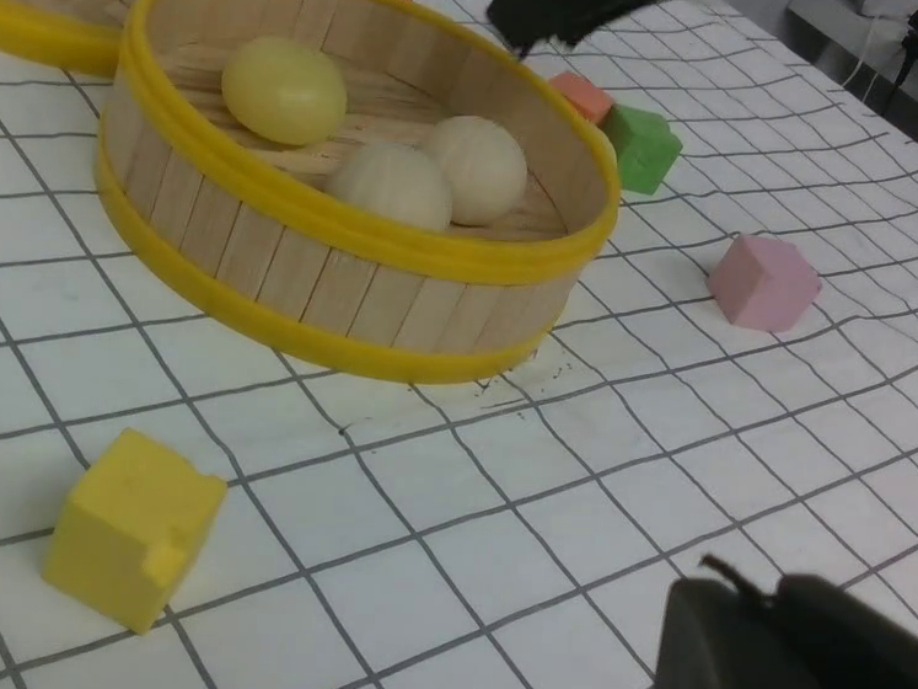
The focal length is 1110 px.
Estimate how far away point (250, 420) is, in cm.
38.9
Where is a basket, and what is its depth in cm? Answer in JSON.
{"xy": [395, 302], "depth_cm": 40.5}
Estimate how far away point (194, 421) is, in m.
0.379
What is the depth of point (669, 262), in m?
0.584
